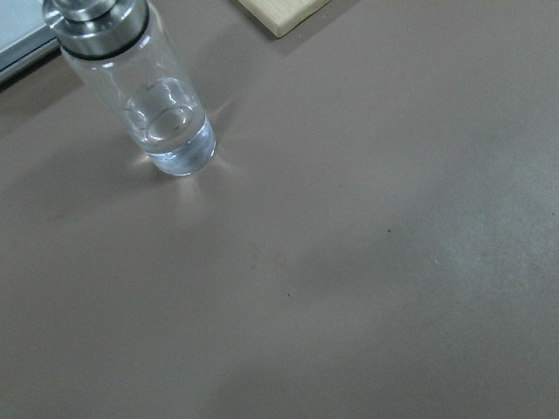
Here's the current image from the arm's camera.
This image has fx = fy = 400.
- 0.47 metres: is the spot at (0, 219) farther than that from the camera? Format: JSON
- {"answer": false}
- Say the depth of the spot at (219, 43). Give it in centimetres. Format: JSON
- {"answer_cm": 39.2}
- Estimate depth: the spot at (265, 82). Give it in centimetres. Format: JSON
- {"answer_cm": 37.5}
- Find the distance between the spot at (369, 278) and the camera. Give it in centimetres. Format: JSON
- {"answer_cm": 31.6}
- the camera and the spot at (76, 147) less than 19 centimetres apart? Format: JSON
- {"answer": false}
